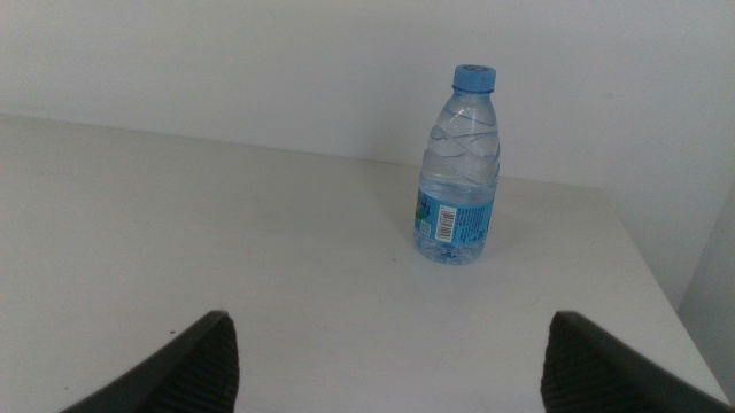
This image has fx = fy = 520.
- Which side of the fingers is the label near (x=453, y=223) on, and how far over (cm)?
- 6.6 cm to the right.
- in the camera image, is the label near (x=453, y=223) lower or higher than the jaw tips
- Higher.
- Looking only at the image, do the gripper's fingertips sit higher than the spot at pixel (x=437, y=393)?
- Yes.
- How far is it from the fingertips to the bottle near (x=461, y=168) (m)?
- 0.314 m.
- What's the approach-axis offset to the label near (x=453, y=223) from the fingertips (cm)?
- 31.0 cm.
